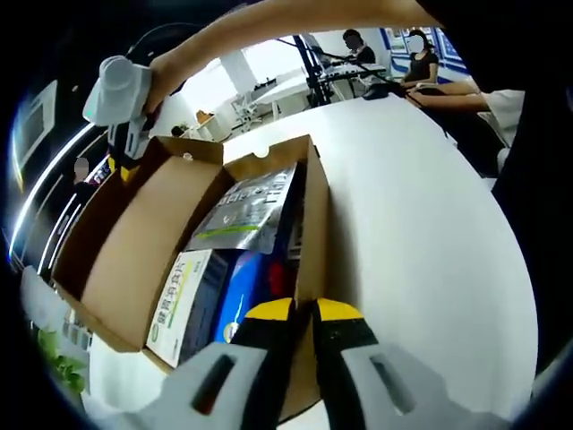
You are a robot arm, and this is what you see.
Compute the depth of the spot at pixel column 170, row 313 in camera coordinates.
A) 7.8 cm B) 12.3 cm C) 19.6 cm D) 31.0 cm
B
whether the spot at pixel column 287, row 62 is farther from the viewer than the open brown shoe box @ column 309, row 223
A) Yes B) No
A
What's the camera depth reading for the blue packet @ column 240, row 292?
A) 32.3 cm B) 3.4 cm C) 7.1 cm D) 15.2 cm
D
The spot at pixel column 234, row 67 or the big white counter @ column 421, row 205: which one is farther away from the camera?
A) the big white counter @ column 421, row 205 B) the spot at pixel column 234, row 67
B
In this picture, how far from the camera is the grey soft pouch @ column 251, row 208?
A) 39.7 cm B) 19.7 cm
B
